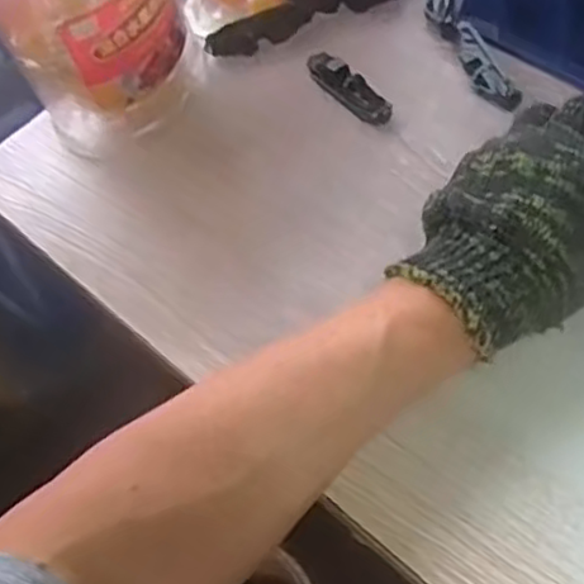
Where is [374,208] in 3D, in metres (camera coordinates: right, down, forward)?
(0.051, -0.051, 0.509)

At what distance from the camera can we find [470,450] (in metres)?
0.397

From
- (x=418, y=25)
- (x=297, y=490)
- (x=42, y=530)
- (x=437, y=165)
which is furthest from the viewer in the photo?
(x=418, y=25)

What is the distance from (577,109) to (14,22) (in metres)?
0.329

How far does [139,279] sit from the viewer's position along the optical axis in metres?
0.519

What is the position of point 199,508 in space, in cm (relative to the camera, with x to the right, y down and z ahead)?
(-3.7, 8.9, 34.0)

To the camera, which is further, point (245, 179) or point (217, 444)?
point (245, 179)

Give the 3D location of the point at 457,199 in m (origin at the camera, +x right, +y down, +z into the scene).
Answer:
(0.084, -0.046, 0.414)

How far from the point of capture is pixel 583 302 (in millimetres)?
408

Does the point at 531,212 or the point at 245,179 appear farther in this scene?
the point at 245,179

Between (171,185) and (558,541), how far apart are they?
0.323 m

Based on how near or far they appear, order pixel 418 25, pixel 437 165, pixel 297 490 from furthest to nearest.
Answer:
pixel 418 25 > pixel 437 165 > pixel 297 490

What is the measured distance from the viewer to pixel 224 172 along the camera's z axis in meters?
0.544

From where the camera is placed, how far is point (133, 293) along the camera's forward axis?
0.514 meters

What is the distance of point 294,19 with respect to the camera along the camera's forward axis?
610 millimetres

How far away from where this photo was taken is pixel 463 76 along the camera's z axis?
1.771ft

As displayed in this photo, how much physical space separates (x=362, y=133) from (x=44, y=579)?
34.1cm

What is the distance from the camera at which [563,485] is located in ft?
1.251

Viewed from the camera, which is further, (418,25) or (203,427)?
(418,25)

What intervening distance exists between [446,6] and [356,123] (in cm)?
11.1

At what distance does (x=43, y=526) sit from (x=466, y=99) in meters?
0.360

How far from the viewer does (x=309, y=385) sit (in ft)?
1.216

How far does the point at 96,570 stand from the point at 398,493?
0.143 meters
